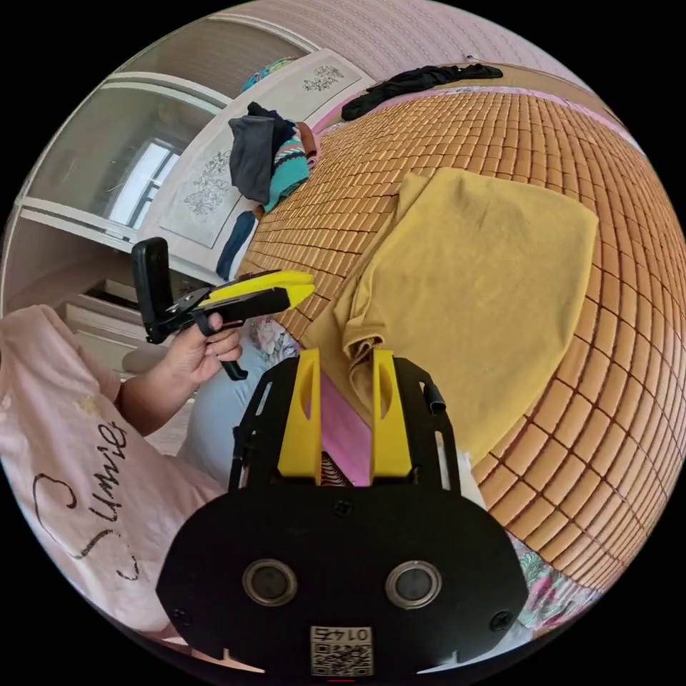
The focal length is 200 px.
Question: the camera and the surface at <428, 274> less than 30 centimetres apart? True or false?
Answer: True

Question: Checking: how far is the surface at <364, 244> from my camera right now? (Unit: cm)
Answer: About 25.9 centimetres.

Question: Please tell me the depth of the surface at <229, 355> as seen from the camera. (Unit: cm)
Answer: The depth is 21.2 centimetres.

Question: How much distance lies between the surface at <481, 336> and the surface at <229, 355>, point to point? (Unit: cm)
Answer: 25.9 centimetres

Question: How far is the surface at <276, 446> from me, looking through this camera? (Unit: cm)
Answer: 6.5 centimetres from the camera.

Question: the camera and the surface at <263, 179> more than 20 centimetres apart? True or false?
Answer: True

